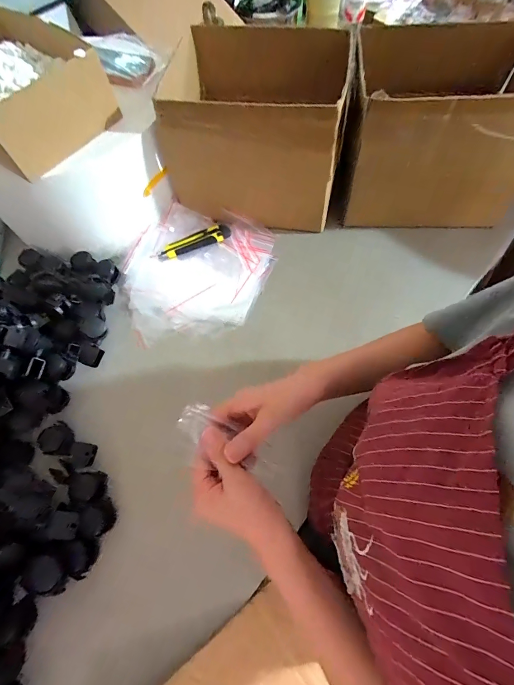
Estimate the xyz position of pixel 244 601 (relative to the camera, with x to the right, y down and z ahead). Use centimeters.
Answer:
(-1.7, 34.1, 43.9)

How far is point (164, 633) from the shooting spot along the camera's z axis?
43.2 centimetres

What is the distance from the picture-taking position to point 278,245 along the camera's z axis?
0.696 metres

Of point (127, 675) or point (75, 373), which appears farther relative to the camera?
point (75, 373)

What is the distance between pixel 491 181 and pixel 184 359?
63.8 cm

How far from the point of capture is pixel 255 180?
2.142 feet

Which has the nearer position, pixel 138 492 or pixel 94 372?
pixel 138 492

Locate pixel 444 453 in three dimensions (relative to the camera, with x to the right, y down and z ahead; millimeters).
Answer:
(122, 72, 215)

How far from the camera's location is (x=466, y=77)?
690 mm

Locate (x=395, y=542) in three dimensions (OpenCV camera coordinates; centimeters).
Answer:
(9.2, 13.3, 22.1)

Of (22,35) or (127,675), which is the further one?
(22,35)

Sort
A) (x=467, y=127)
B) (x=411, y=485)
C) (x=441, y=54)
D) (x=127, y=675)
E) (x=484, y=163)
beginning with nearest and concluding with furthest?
(x=411, y=485), (x=127, y=675), (x=467, y=127), (x=484, y=163), (x=441, y=54)

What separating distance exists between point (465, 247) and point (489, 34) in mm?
363

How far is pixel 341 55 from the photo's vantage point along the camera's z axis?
635mm

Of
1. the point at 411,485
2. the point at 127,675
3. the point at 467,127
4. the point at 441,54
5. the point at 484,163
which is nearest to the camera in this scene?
the point at 411,485

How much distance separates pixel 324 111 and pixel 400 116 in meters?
0.120

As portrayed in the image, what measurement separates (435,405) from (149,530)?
43.0 centimetres

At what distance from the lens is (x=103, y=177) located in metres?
0.610

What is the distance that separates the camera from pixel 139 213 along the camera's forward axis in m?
0.679

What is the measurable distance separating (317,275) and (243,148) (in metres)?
0.265

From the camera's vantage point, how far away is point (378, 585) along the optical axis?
0.774 feet

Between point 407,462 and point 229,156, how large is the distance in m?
0.587

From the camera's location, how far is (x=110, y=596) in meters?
0.453
